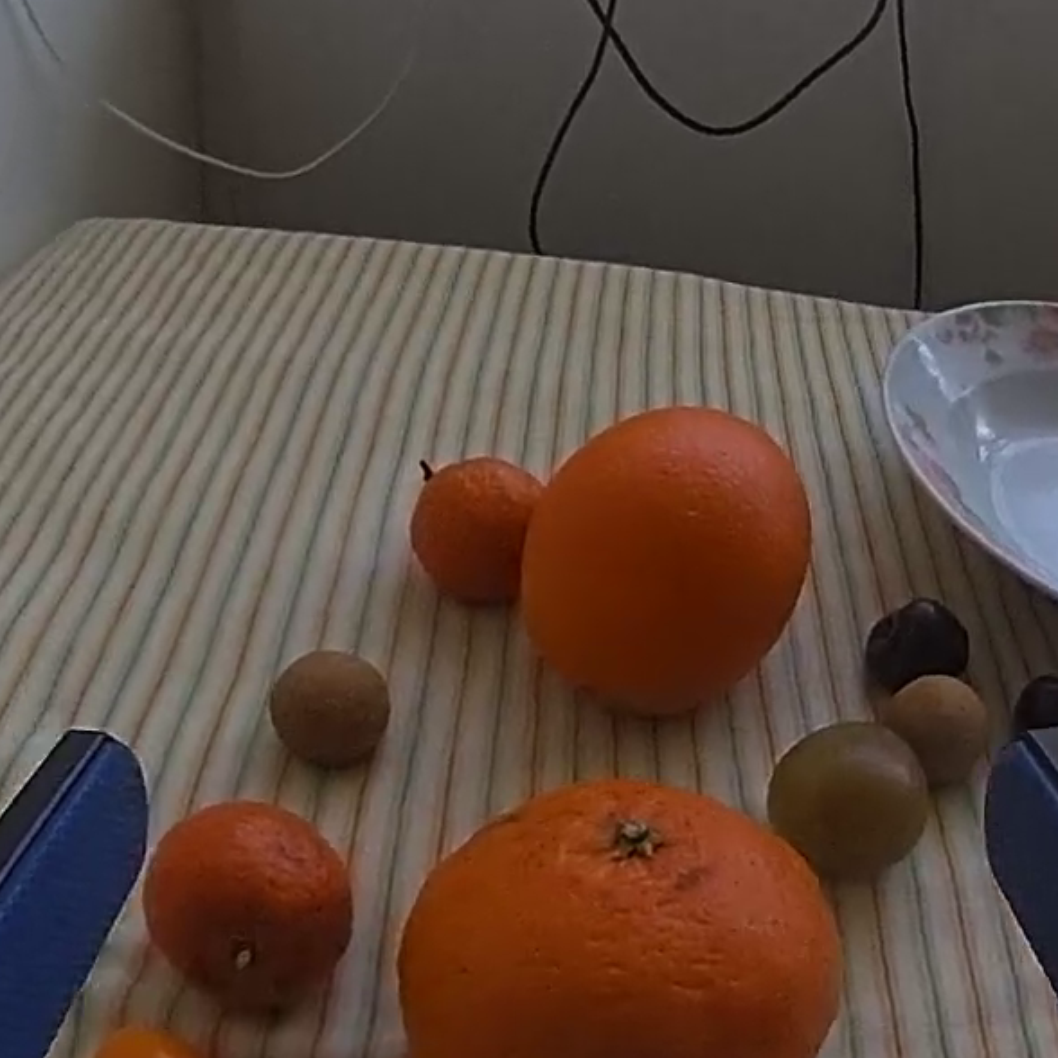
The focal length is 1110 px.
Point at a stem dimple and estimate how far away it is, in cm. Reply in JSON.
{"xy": [634, 844], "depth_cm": 16.3}
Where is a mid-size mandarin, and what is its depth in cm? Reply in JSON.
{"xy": [247, 904], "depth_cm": 17.1}
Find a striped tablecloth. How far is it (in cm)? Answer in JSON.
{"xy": [267, 387], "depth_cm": 34.8}
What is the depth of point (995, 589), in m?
0.29
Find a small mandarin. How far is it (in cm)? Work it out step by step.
Position in the image: (475, 524)
Opposite edges: (452, 599), (488, 456)
Size in the image = √((488 - 452)² + (599 - 456)²) = 147 px
True size ≈ 3.7 cm
Depth = focal length × true size / size in the image = 1110 × 3.7 / 147 = 27.9 cm
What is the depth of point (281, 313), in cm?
38.5
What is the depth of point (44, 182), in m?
0.43
